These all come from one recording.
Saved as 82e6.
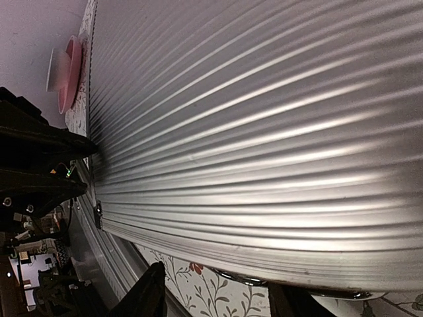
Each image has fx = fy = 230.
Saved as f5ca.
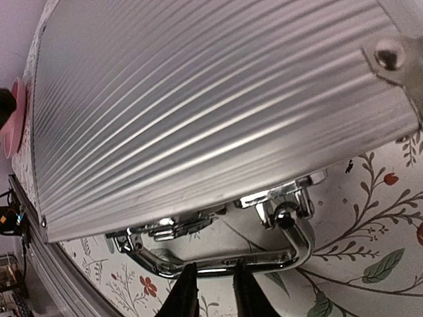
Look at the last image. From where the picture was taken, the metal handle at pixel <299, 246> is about 7.8 cm away.
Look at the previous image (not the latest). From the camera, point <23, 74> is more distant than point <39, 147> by 34.4 cm.
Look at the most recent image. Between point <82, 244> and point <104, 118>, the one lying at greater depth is point <82, 244>.
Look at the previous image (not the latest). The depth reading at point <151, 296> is 7.1 cm.
